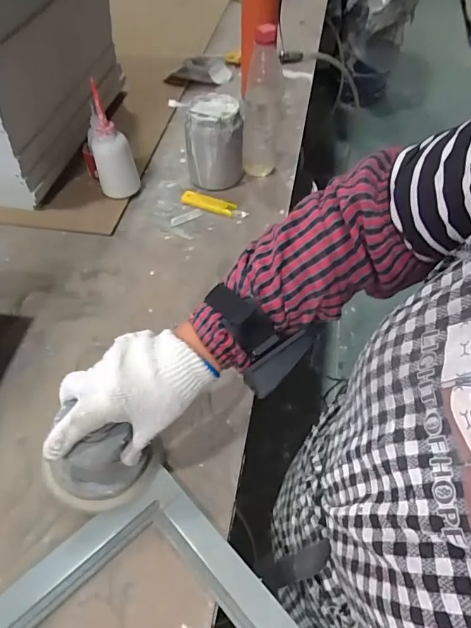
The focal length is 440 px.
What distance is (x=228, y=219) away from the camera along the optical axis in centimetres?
69.4

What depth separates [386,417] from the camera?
25.9cm

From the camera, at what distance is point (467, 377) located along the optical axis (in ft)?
0.705

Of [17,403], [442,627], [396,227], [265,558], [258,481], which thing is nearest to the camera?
[442,627]

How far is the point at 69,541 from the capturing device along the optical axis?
1.292 feet

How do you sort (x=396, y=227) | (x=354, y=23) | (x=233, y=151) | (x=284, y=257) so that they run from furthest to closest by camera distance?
(x=354, y=23) > (x=233, y=151) > (x=284, y=257) > (x=396, y=227)

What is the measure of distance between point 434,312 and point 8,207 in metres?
0.667

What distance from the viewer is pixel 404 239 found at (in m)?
0.338

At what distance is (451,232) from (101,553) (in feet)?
1.295

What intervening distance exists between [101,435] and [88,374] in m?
0.055

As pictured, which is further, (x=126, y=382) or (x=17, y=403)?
(x=17, y=403)

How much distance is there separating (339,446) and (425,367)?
0.106m

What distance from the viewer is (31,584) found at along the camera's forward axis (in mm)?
371

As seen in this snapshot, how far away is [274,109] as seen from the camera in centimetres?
68.9

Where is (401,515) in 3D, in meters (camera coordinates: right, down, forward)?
(0.087, 0.106, 0.227)

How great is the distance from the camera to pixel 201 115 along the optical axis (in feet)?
2.177

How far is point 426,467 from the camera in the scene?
221mm

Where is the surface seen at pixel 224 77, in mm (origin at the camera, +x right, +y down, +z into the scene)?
(-25, -493, 959)

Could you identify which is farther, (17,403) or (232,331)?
(17,403)

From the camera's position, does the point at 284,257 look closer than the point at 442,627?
No

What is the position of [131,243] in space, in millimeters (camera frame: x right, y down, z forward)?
(-154, -101, 655)

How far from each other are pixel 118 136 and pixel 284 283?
1.380 ft

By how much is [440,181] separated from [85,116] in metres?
0.647
